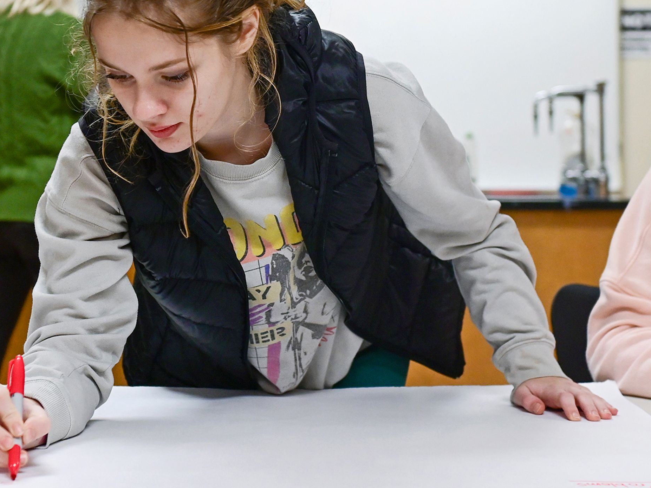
[INFO] the red marker at (18, 402) grip opening (m): 0.01
[INFO] the red marker at (18, 402) z distance from camera (m): 1.25
[INFO] the red marker at (18, 402) major axis length (m): 0.12
[INFO] 3D distance between the red marker at (18, 402) and the paper on counter at (250, 456) (m): 0.24
[INFO] the paper on counter at (250, 456) camera distance (m): 1.25
